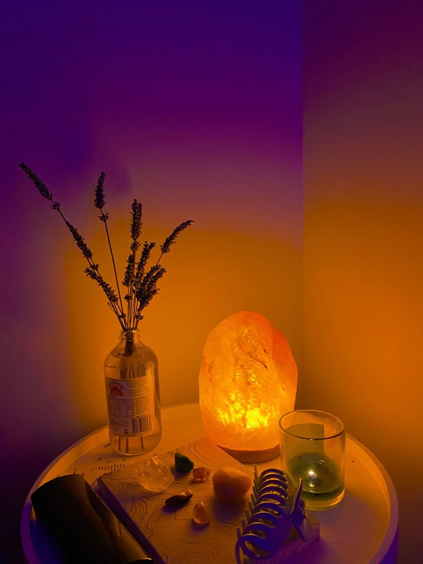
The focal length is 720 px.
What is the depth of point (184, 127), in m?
1.026
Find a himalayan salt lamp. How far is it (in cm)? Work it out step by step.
Pixel: (246, 386)
Endpoints: (246, 461), (247, 311)
Size in pixels = √((247 - 246)² + (461 - 311)²) = 150 px
Real size ≈ 18.7 cm
Depth = focal length × real size / size in pixels = 720 × 18.7 / 150 = 89.8 cm
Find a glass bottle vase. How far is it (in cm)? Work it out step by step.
Pixel: (133, 396)
Endpoints: (129, 330), (135, 453)
Size in pixels = √((135 - 129)² + (453 - 330)²) = 123 px
Real size ≈ 15.6 cm
Depth = focal length × real size / size in pixels = 720 × 15.6 / 123 = 91.3 cm
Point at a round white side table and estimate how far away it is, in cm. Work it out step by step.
Pixel: (339, 524)
Endpoints: (46, 469), (397, 512)
Size in pixels = √((397 - 46)² + (512 - 469)²) = 354 px
Real size ≈ 40.8 cm
Depth = focal length × real size / size in pixels = 720 × 40.8 / 354 = 83.0 cm
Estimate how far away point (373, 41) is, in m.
0.951
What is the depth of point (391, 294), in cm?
96.3
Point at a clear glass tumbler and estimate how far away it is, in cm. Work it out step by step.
Pixel: (314, 455)
Endpoints: (303, 409), (328, 508)
Size in pixels = √((328 - 303)² + (508 - 409)²) = 102 px
Real size ≈ 11.8 cm
Depth = focal length × real size / size in pixels = 720 × 11.8 / 102 = 83.3 cm
